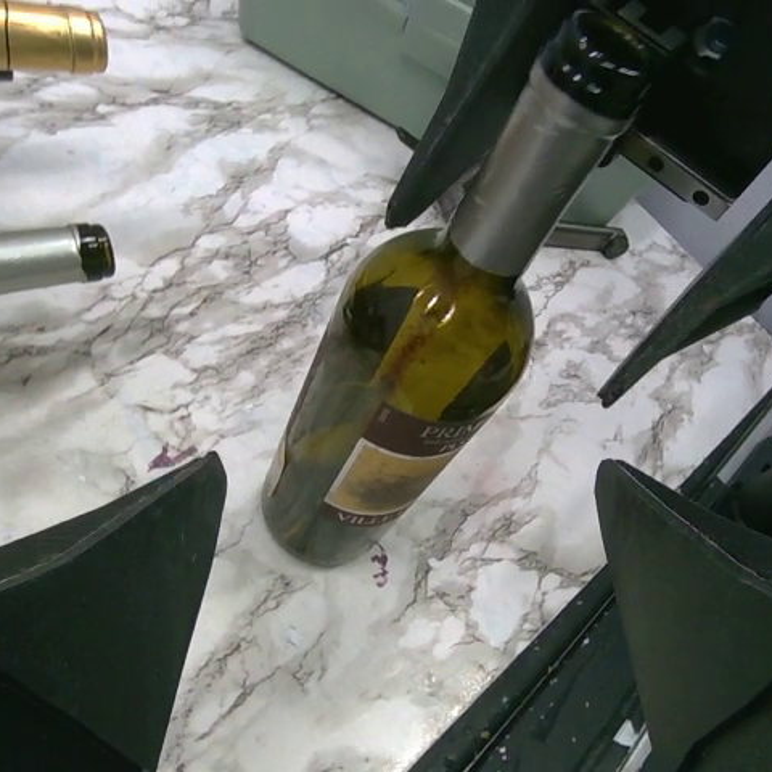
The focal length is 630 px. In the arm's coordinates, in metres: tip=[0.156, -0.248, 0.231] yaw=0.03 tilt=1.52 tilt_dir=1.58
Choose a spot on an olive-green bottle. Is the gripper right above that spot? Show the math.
Olive-green bottle: pixel (423, 349)
Where the gripper would land: (261, 677)
Gap right in the picture ≈ 0.011 m
Gap up in the picture ≈ 0.060 m
Picture right, in the arm's axes = (cos(yaw), sin(yaw)) = (cos(0.03), sin(0.03)) = (1.000, 0.030)
Picture up, in the arm's axes = (-sin(yaw), cos(yaw)) = (-0.030, 1.000)
Move = gap right × picture right + gap up × picture up = 0.011 × (1.000, 0.030) + 0.060 × (-0.030, 1.000) = (0.009, 0.060) m
Goal = tip + move = (0.156, -0.248) + (0.009, 0.060) = (0.165, -0.188) m
Length of the move = √(0.009² + 0.060²) = 0.061 m
Lined up (within 0.02 m)? 0.061 ≥ 0.02, so no
